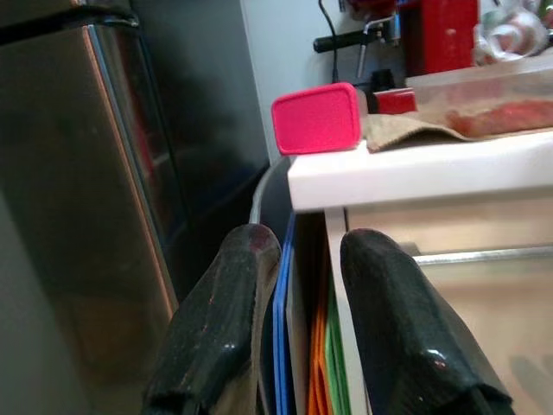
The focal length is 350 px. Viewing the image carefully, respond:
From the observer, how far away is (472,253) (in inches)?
12.58

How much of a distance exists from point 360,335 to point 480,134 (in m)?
0.292

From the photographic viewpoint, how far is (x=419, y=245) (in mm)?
327

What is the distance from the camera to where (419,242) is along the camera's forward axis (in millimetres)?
326

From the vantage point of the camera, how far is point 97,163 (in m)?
0.320

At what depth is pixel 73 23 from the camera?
0.911 feet

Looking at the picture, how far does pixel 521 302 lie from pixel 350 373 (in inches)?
7.66

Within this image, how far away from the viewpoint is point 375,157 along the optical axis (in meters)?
0.314

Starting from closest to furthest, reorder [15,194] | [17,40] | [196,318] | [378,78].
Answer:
[196,318] → [17,40] → [15,194] → [378,78]

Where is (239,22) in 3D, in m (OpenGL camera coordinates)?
(-0.084, 0.398, -0.742)

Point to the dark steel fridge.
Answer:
(87, 174)

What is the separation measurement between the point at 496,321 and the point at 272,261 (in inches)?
13.53

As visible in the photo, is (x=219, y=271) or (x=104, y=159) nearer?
(x=219, y=271)

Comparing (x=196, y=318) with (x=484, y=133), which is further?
(x=484, y=133)

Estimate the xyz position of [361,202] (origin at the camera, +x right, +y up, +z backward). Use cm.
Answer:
(7.2, 0.6, -30.9)

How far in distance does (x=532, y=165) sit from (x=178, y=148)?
1.095 feet

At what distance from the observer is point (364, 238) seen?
0.300 ft

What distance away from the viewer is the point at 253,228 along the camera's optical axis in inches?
3.73
